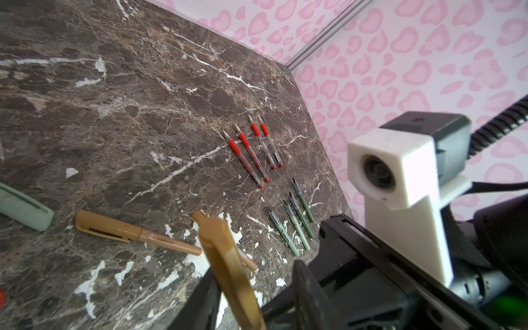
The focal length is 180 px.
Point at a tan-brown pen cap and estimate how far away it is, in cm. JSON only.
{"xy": [98, 225], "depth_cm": 18.2}
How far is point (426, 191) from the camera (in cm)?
8.5
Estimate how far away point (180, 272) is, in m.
0.23
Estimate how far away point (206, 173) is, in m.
0.31
